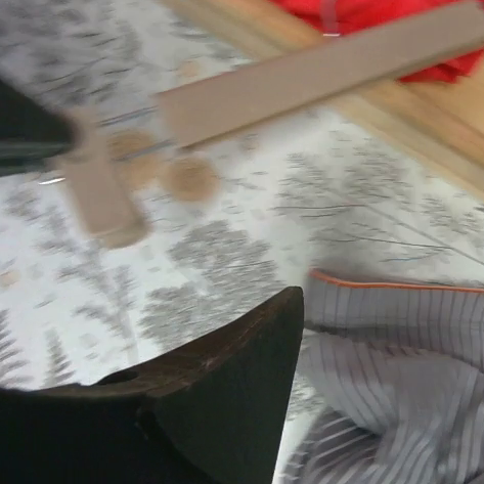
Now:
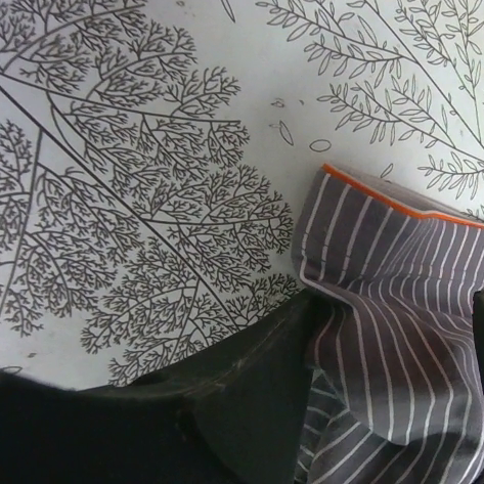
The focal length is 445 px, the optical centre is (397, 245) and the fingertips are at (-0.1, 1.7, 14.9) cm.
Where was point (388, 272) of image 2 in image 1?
[363, 325]
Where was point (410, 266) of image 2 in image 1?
[379, 320]
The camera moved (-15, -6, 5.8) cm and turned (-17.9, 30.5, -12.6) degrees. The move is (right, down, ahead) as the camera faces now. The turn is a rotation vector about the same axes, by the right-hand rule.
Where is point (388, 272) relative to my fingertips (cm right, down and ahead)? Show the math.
Match in image 1: (363, 325)
Lens distortion: small
Without the rotation = (363, 325) rotated by (17.9, -30.5, 12.6) degrees = (83, 142)
Parallax in x = 83 - 388 = -305 px
Pixels from centre = 83 - 397 = -314 px
Depth = (focal length · move right - pixels from centre · move ahead) / parallax = (445 · (-15) - (-314) · 5.8) / (-305) = (-6675 - (-1821.2)) / (-305) = -4853.8 / (-305) = 15.9 cm
Right of the camera = (x - centre x) · depth / focal length = (388 - 397) · 15.9 / 445 = -0.3 cm
Down from the camera = (y - centre y) · depth / focal length = (272 - 245) · 15.9 / 445 = 1.0 cm
Offset = (right, down, depth) - fingertips = (-0.3, 1.0, 15.9) - (-0.1, 1.7, 14.9) = (-0.2, -0.7, 1.0) cm
Between the fingers? maybe
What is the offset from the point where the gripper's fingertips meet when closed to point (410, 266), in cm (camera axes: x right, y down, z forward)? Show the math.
Match in image 1: (379, 320)
Lens distortion: small
Without the rotation = (379, 320) rotated by (17.9, -30.5, 12.6) degrees = (107, 141)
Parallax in x = 107 - 410 = -303 px
Pixels from centre = 107 - 397 = -290 px
Depth = (focal length · move right - pixels from centre · move ahead) / parallax = (445 · (-15) - (-290) · 5.8) / (-303) = (-6675 - (-1682)) / (-303) = -4993 / (-303) = 16.5 cm
Right of the camera = (x - centre x) · depth / focal length = (410 - 397) · 16.5 / 445 = 0.5 cm
Down from the camera = (y - centre y) · depth / focal length = (266 - 245) · 16.5 / 445 = 0.8 cm
Offset = (right, down, depth) - fingertips = (0.5, 0.8, 16.5) - (-0.1, 1.7, 14.9) = (0.6, -0.9, 1.6) cm
Between the fingers? no
